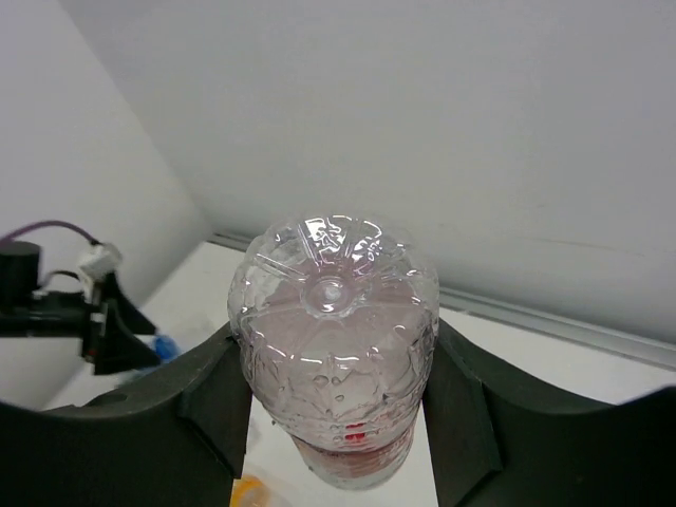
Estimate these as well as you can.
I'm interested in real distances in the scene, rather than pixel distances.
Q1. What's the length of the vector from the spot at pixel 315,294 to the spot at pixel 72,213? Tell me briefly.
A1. I get 40.9in.

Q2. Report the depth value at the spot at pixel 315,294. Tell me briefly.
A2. 4.8in, roughly.

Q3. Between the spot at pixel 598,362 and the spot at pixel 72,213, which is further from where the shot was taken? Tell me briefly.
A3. Looks like the spot at pixel 72,213.

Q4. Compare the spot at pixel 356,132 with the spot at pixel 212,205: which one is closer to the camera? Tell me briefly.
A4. The spot at pixel 356,132 is the nearer one.

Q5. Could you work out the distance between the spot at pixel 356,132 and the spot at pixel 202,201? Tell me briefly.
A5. About 24.8in, straight-line.

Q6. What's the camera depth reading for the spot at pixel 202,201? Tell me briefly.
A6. 45.8in.

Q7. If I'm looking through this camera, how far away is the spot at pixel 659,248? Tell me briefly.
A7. Estimated at 22.1in.

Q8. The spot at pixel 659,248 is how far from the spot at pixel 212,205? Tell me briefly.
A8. I'd say 39.3in.

